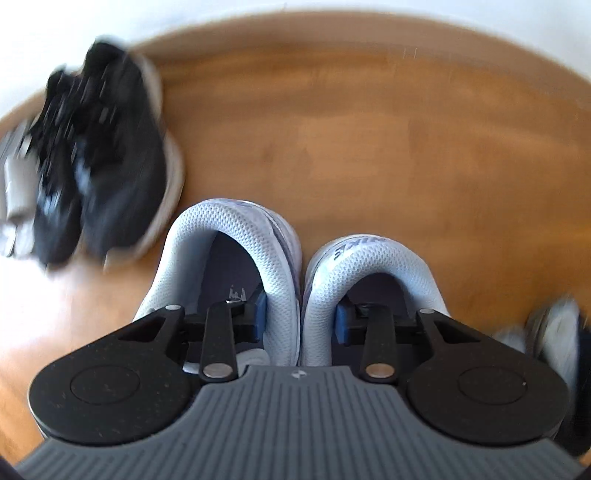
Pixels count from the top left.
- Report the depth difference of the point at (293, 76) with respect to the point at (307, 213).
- 3.7 cm.
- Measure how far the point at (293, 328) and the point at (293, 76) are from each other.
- 26.3 cm.
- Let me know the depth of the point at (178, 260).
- 11.4 cm.
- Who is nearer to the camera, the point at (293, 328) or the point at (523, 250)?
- The point at (293, 328).
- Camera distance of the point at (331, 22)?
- 22.9 cm.
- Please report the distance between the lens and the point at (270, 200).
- 23.6 cm.
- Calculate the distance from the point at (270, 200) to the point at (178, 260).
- 13.2 cm.
